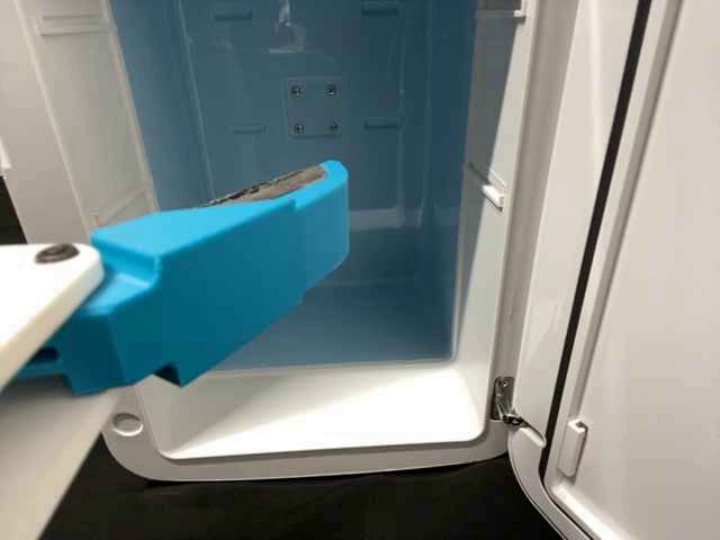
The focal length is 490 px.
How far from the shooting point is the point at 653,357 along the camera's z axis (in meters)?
0.208

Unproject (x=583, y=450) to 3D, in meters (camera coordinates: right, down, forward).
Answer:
(0.118, 0.093, 0.256)

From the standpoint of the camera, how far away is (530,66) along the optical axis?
0.218 metres

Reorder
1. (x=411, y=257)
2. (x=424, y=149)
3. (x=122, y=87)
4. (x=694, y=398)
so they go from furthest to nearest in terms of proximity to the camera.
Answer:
(x=411, y=257), (x=424, y=149), (x=122, y=87), (x=694, y=398)

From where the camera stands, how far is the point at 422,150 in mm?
431

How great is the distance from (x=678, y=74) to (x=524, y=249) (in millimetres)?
104

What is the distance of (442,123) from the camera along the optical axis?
0.373m

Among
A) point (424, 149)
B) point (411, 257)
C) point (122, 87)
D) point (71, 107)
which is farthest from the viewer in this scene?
point (411, 257)

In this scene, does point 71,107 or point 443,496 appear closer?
point 71,107

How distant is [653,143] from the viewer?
0.188m

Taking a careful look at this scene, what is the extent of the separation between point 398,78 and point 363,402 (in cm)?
25.8

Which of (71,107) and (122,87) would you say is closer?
(71,107)

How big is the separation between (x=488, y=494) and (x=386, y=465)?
0.067 metres

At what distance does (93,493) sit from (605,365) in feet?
1.067

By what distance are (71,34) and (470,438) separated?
1.046 ft

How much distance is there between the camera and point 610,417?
0.773ft

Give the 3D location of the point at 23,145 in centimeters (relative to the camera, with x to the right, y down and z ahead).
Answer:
(-15.2, -5.7, 22.6)

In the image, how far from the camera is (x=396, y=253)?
1.580 ft

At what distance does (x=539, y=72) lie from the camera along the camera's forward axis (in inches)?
8.61

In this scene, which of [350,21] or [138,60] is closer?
[138,60]

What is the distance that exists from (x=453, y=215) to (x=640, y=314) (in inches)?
6.45

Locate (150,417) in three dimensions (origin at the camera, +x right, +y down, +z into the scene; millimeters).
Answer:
(-127, 91, 305)

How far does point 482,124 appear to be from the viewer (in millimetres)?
281
